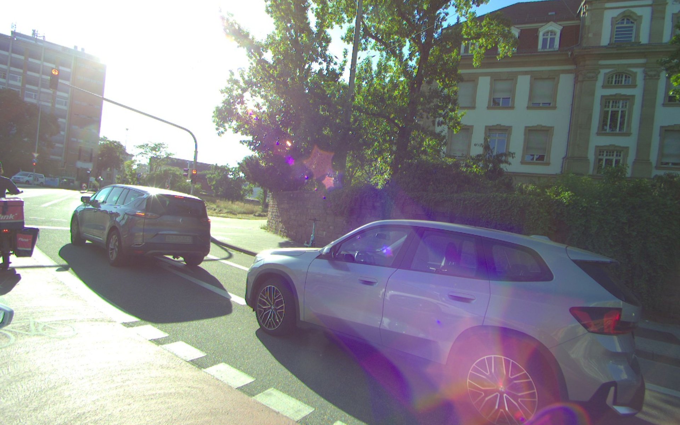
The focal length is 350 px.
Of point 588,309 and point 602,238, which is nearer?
point 588,309

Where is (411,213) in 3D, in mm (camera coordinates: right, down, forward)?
(2297, -290, 11473)

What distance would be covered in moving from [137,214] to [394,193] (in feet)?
25.2

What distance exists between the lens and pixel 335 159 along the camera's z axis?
14.7 metres

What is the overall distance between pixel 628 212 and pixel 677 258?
1.24 m

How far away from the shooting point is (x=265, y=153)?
19672 mm

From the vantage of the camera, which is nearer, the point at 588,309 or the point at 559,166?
the point at 588,309

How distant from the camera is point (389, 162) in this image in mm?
20533

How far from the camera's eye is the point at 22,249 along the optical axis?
18.7ft

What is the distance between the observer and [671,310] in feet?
24.9

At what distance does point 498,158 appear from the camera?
40.3ft

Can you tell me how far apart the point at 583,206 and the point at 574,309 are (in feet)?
23.1

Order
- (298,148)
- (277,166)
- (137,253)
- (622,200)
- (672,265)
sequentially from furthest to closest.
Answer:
(277,166), (298,148), (622,200), (672,265), (137,253)

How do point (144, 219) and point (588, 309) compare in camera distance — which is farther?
point (144, 219)

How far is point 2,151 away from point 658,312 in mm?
111715

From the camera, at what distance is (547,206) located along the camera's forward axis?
8.86 m

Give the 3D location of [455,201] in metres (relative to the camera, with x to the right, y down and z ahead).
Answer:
(3.39, -0.59, 10.34)

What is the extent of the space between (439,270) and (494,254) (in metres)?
0.86

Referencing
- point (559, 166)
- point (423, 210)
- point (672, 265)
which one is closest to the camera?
point (672, 265)

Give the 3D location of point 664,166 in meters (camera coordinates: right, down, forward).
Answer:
(22.77, -3.73, 24.66)

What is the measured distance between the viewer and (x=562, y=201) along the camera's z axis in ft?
28.7

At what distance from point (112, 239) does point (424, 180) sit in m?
8.92

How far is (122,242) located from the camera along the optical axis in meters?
6.82
